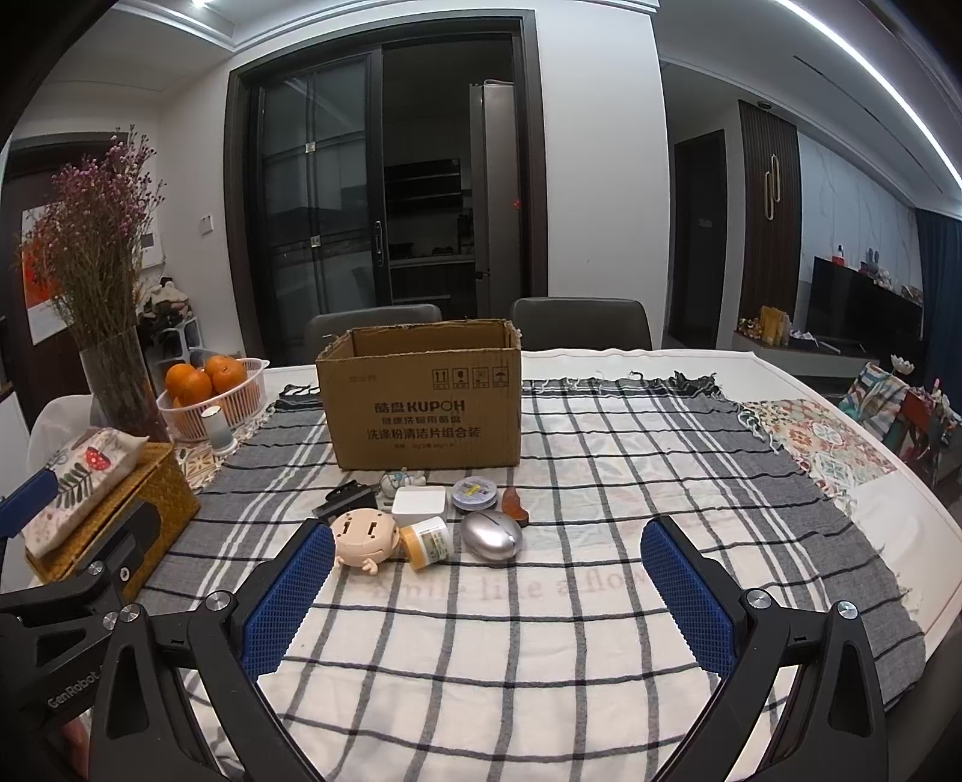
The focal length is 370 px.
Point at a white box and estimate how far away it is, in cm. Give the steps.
Pixel: (415, 503)
Opposite edges: (392, 506), (447, 506)
Apparent size = 447 - 392 = 55 px
True size ≈ 5.7 cm
Distance from the camera = focal length × true size / apparent size = 370 × 5.7 / 55 = 38.3 cm
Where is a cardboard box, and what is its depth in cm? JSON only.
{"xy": [425, 394], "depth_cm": 40.3}
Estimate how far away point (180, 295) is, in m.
1.435
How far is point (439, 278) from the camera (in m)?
3.420
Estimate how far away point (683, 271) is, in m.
3.170
